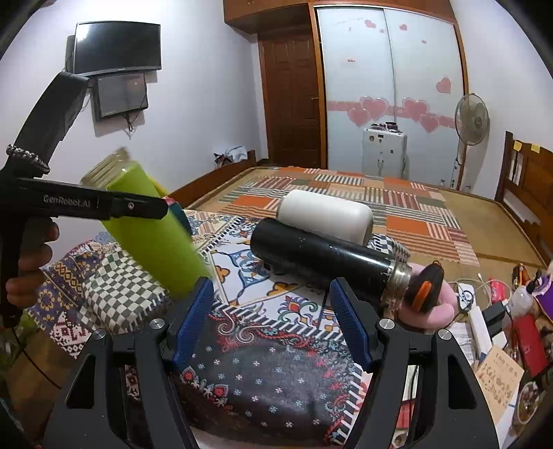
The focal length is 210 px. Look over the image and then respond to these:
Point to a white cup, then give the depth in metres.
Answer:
(325, 216), 0.280 metres

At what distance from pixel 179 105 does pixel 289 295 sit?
1.832 meters

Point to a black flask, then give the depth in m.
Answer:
(325, 266), 0.230 m

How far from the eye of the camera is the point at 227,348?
0.628 feet

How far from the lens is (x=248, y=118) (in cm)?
251.6

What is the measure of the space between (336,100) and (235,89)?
118.8 centimetres

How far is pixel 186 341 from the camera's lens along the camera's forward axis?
71 mm

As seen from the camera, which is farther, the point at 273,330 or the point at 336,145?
the point at 336,145

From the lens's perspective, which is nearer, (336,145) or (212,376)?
(212,376)

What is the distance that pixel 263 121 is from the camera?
2.750 meters

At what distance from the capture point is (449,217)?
2.390 ft

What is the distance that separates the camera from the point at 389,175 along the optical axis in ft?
5.088

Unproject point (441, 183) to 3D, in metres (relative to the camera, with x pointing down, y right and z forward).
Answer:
(-0.468, 1.730, 1.615)

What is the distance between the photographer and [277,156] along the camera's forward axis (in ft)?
9.667

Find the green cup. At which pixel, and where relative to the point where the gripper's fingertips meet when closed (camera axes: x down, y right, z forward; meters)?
(149, 235), offset (-0.031, -0.107, 0.037)

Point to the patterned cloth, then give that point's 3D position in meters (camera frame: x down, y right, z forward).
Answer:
[242,349], at (0.121, -0.028, 0.191)

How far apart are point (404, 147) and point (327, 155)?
0.846 m

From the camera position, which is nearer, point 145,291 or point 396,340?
point 396,340

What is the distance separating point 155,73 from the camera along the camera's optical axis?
1129mm

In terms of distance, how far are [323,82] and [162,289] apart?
2165 mm

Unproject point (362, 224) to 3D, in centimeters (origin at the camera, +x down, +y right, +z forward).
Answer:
(-0.6, 11.9, 26.0)
